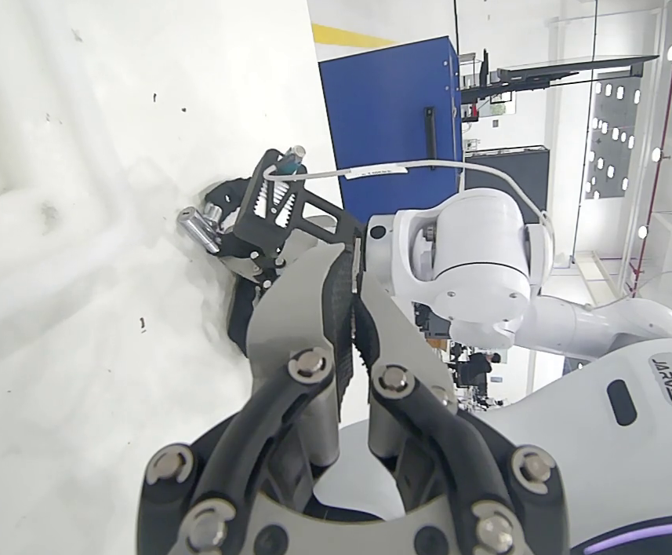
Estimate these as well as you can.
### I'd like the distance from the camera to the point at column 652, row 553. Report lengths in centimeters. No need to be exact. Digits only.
33

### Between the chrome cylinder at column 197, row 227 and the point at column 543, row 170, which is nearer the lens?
chrome cylinder at column 197, row 227

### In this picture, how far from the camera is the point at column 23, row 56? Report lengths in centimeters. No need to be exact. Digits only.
19

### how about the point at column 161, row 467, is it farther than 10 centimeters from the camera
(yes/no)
no

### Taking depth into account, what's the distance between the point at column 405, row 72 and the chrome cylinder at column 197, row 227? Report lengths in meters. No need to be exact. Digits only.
0.67

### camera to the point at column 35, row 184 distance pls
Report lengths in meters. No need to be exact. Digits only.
0.20

